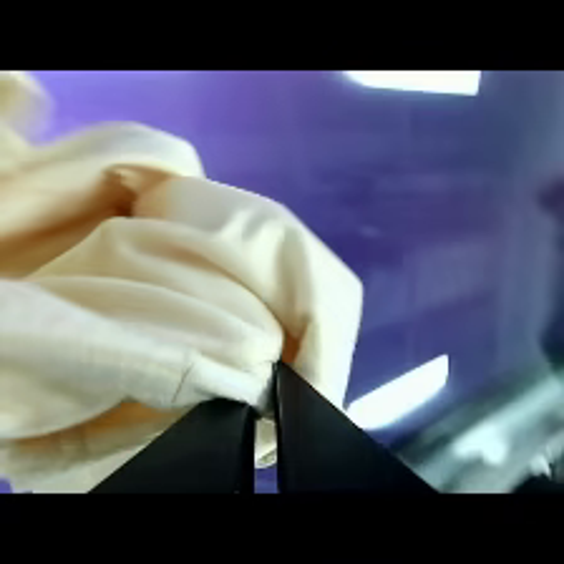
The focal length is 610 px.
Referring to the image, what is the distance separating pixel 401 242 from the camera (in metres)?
0.499

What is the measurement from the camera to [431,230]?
52.0 centimetres

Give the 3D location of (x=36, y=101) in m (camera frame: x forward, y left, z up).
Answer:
(0.282, 0.106, 0.089)

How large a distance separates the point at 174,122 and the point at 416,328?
319 mm

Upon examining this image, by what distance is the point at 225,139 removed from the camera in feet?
1.187

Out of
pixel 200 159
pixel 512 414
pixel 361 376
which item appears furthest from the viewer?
pixel 512 414

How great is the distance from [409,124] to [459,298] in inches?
8.02

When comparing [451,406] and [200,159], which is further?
[451,406]

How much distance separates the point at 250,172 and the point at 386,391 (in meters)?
0.278

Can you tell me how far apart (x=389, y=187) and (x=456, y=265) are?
5.63 inches

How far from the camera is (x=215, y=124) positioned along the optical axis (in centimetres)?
35.5

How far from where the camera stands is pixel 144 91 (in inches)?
12.67

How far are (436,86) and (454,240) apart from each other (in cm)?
14.1

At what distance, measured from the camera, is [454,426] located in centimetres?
68.4

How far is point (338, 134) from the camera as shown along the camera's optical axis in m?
0.420

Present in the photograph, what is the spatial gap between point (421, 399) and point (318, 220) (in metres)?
0.274

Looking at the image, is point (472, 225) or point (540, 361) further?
point (540, 361)

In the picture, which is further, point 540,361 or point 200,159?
point 540,361

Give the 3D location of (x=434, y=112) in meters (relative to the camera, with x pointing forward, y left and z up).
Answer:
(0.480, -0.136, 0.143)

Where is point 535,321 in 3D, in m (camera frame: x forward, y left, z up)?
(0.739, -0.332, -0.036)

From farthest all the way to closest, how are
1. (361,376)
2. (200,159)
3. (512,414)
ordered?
(512,414)
(361,376)
(200,159)

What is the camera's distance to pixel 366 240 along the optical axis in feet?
1.539

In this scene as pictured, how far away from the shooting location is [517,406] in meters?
0.763
